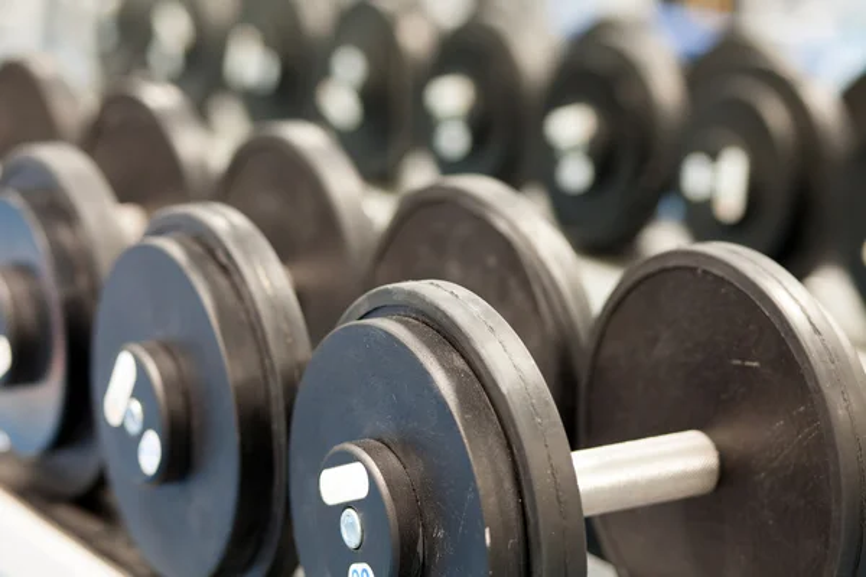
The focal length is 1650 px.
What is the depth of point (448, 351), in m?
0.66
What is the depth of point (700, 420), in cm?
76.8
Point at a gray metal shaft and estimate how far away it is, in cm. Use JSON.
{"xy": [645, 472], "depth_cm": 72.4}
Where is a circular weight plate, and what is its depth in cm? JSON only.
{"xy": [495, 269], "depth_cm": 86.9}
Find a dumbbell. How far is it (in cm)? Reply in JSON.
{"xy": [318, 282], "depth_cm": 95.4}
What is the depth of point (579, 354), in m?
0.83
